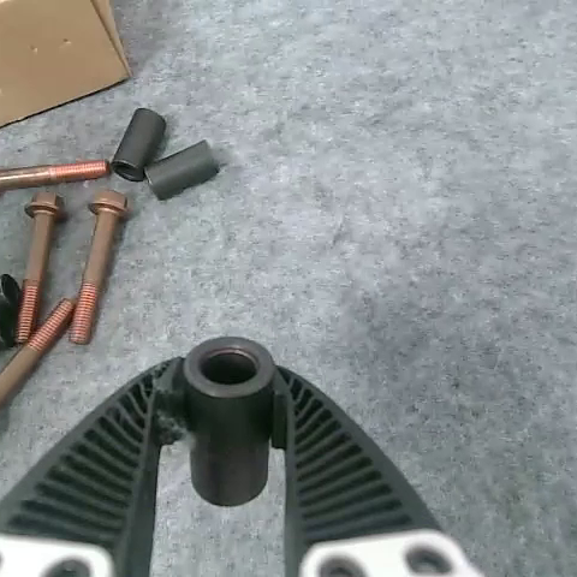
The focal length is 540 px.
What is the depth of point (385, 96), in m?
0.281
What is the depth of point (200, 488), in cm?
13.6
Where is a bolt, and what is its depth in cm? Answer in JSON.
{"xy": [108, 204], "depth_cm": 26.0}
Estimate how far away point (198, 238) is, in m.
0.264
